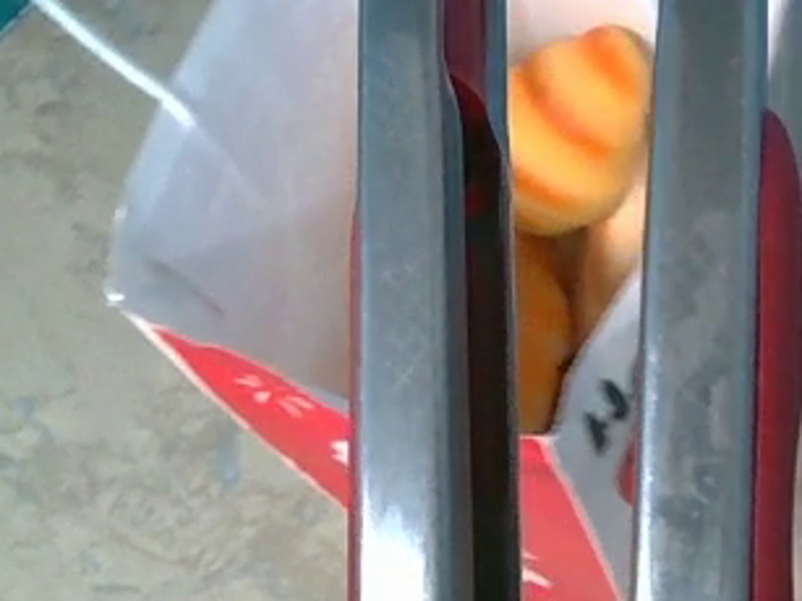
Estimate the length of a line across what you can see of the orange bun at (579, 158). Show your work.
Real size ≈ 6.9 cm
Endpoints: (579, 37), (579, 226)
Size in the image = 226 − 37 = 189 px
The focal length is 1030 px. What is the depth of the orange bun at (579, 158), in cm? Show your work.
Distance from the camera = focal length × real size / size in the image = 1030 × 6.9 / 189 = 37.6 cm
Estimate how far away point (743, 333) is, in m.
0.070
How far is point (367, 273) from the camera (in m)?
0.078
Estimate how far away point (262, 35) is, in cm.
29.0
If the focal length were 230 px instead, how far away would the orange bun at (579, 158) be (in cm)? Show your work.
Distance from the camera = focal length × real size / size in the image = 230 × 6.9 / 189 = 8.4 cm
